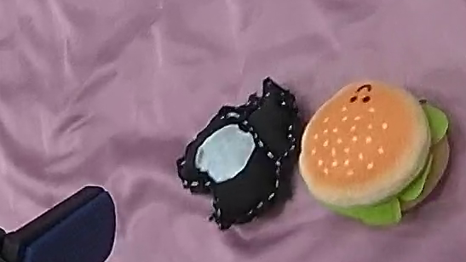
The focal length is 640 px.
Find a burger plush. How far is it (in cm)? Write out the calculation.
Location: (372, 150)
Endpoints: (341, 213), (406, 91)
Span in the image = sqrt((406 - 341)^2 + (213 - 91)^2) = 138 px
True span ≈ 4.9 cm
Depth = focal length * true span / span in the image = 640 * 4.9 / 138 = 22.7 cm
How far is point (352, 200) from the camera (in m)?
0.214
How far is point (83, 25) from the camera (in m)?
0.413
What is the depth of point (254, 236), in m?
0.268
